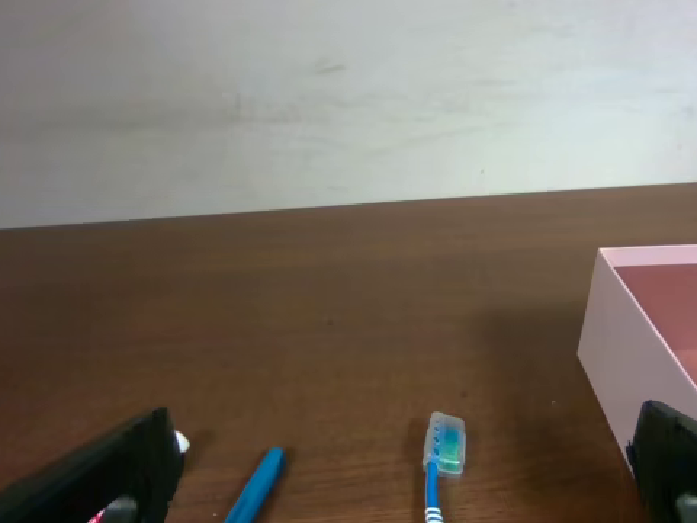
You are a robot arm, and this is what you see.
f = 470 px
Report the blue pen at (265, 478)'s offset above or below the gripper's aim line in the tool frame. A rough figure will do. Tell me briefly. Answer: It's 0.15 m down.
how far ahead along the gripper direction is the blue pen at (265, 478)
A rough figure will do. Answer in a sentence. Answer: The approach-axis offset between the TCP and the blue pen at (265, 478) is 0.11 m.
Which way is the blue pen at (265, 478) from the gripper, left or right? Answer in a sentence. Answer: To bring the tool in line with the blue pen at (265, 478), nudge it left.
